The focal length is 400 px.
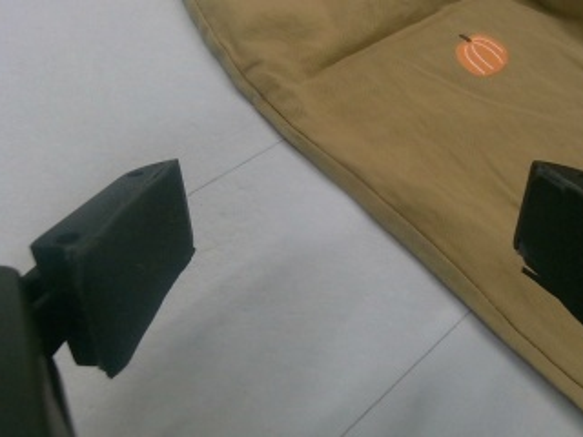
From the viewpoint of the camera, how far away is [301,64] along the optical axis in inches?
6.59

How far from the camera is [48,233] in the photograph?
0.067 metres

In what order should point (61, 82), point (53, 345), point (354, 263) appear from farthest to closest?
point (61, 82) → point (354, 263) → point (53, 345)

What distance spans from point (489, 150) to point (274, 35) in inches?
4.04

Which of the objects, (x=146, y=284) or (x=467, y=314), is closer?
(x=146, y=284)

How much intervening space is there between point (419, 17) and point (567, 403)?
0.168m

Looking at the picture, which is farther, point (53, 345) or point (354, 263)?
point (354, 263)

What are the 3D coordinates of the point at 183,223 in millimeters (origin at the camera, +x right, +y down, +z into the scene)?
(-25, 1, 94)

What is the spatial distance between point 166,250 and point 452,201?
0.105m

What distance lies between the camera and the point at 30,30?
17.6cm

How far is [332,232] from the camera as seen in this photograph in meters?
0.139

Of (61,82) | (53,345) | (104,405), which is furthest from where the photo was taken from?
(61,82)

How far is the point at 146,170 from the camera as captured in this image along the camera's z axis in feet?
0.285

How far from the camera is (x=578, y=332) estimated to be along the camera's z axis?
123 millimetres

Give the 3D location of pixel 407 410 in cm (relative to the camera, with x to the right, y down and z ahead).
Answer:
(3.4, 5.7, 11.3)

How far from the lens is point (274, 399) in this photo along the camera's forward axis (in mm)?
114

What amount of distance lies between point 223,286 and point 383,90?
10.4 centimetres

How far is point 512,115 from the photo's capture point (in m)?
0.162

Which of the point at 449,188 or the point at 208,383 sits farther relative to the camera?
the point at 449,188

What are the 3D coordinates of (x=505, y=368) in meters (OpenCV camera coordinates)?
(0.068, 0.048, 0.119)

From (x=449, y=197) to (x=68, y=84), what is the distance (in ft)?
0.511

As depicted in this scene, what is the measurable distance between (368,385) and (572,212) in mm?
74

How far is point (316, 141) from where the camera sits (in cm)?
15.2
